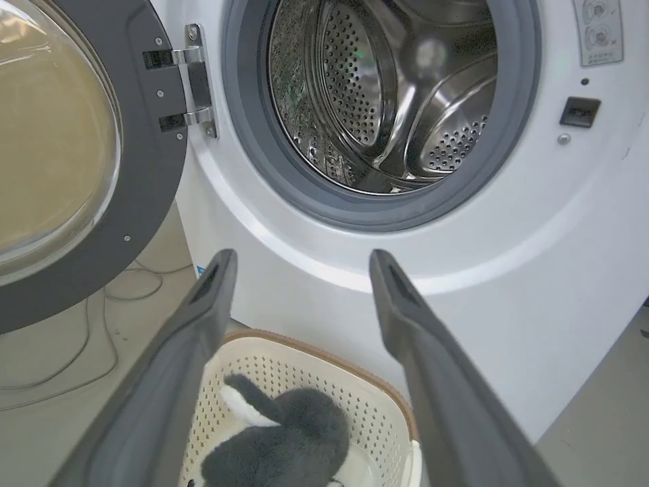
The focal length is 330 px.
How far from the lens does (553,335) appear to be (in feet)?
1.15

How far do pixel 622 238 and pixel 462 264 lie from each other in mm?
136

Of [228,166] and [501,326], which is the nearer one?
[501,326]

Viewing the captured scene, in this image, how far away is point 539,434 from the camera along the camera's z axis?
1.406ft

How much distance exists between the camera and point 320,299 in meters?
0.50

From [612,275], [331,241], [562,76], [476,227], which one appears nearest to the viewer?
[562,76]

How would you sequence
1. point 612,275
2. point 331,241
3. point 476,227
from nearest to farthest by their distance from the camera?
point 612,275, point 476,227, point 331,241

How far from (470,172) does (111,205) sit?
1.393ft

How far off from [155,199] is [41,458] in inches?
17.67

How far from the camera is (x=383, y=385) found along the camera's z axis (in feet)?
1.42

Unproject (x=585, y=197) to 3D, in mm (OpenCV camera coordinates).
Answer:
(214, -38, 287)

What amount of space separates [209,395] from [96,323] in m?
0.43

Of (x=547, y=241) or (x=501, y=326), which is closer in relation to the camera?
(x=547, y=241)

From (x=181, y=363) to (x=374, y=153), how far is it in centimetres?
74.4

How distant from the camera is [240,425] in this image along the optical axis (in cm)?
43.2

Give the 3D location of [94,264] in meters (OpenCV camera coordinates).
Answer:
(-0.308, 0.028, 0.421)

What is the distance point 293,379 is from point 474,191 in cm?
36.8

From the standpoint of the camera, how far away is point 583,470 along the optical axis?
49.6cm

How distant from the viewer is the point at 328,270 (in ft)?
1.57

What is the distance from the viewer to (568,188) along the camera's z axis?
0.969 feet

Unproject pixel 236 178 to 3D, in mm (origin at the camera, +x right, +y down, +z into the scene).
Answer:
(-131, -98, 489)

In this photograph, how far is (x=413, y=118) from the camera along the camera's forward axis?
2.262 feet

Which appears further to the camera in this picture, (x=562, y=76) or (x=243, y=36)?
(x=243, y=36)
